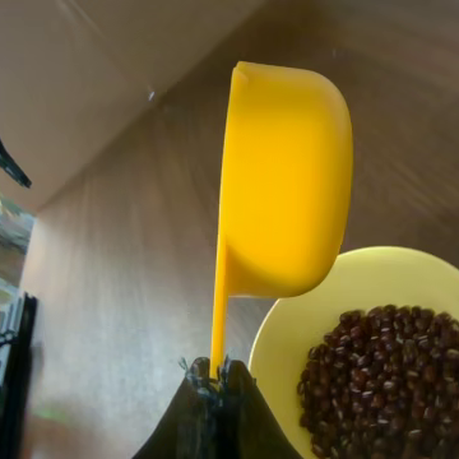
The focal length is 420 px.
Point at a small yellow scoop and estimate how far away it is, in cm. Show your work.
Position in the image: (288, 135)
Edges: (220, 219), (343, 227)
Apparent size = √((343 − 220)² + (227 − 219)²) = 123 px
Physical size ≈ 3.0 cm
Depth = focal length × physical size ÷ apparent size = 420 × 3.0 ÷ 123 = 10.2 cm
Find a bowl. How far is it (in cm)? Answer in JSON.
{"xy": [379, 276], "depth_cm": 22.5}
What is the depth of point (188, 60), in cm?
86.3
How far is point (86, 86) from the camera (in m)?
0.846
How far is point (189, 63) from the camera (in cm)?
86.6
